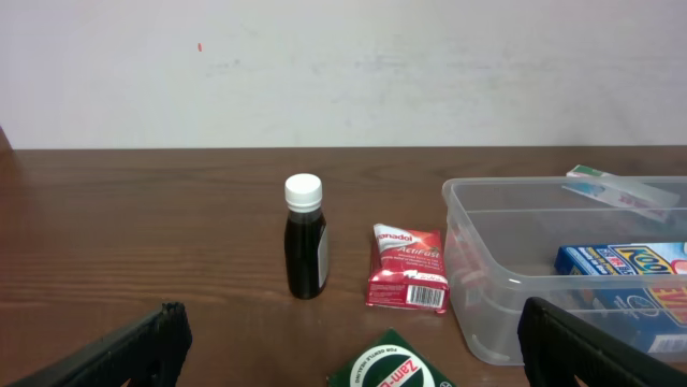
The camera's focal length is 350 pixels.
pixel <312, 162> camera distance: 22.5 inches
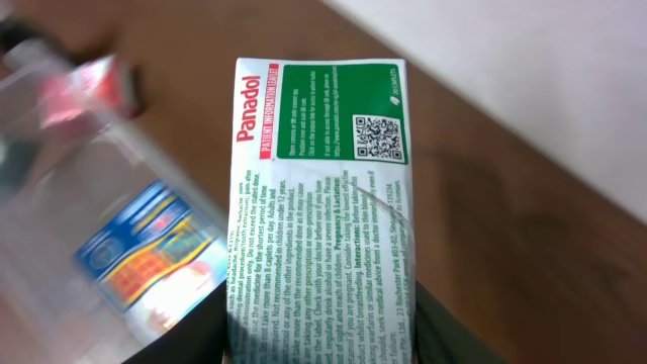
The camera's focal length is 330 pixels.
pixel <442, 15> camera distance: 14.8 inches
